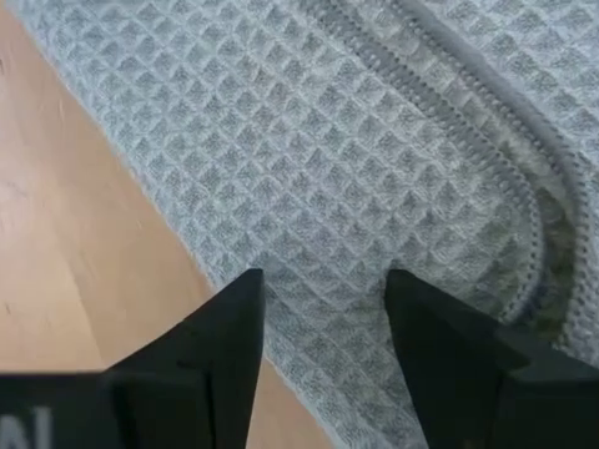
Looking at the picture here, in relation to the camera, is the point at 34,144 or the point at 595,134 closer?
the point at 595,134

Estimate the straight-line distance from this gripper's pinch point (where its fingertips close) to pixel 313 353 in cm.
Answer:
1.9

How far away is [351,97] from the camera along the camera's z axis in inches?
4.40

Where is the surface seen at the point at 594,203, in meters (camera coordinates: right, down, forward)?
(0.069, -0.005, 0.094)

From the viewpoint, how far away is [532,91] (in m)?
0.10

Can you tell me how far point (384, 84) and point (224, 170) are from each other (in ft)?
0.17

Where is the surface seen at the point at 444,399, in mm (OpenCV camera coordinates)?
(28, 34, 78)

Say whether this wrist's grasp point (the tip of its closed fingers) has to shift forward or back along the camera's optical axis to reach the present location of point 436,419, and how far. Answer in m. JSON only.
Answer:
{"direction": "back", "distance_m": 0.028}

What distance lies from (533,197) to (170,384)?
3.70 inches

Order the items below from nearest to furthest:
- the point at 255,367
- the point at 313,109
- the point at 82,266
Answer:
the point at 255,367, the point at 313,109, the point at 82,266

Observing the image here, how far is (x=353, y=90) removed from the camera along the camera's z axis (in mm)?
112

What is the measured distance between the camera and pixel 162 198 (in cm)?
12.7

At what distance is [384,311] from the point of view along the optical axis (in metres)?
0.11

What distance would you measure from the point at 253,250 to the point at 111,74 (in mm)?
76

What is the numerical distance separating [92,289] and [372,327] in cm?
9.6

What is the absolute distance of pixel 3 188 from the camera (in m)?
0.15

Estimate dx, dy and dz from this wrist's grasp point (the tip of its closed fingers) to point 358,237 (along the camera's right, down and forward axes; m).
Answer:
(0.006, -0.015, 0.003)

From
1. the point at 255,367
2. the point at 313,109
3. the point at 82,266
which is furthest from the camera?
the point at 82,266

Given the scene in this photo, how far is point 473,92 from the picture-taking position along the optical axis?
0.336ft

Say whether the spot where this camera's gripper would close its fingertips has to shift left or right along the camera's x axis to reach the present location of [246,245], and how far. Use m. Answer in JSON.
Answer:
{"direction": "left", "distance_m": 0.025}

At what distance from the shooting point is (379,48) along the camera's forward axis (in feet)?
0.36

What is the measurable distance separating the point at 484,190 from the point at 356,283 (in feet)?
0.14

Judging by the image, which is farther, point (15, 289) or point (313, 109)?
point (15, 289)

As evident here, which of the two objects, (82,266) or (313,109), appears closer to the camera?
(313,109)

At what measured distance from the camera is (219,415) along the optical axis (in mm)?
61

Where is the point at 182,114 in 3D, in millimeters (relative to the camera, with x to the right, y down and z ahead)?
(-36, -34, 125)

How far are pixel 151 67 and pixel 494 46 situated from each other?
9.9cm
